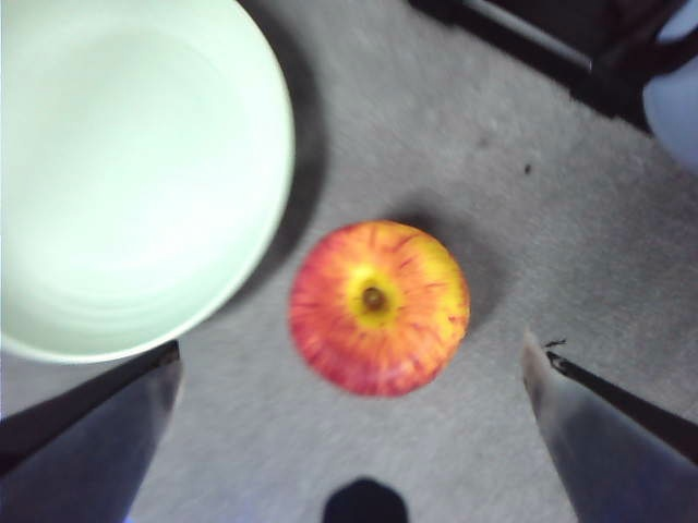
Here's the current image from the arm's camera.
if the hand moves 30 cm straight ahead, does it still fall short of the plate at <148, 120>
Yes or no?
no
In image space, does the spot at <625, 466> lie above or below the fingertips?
below
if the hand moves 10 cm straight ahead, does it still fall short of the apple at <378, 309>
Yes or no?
no
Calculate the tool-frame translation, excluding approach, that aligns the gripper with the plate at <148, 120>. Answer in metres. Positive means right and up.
[-0.108, 0.047]
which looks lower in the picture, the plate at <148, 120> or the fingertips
the fingertips
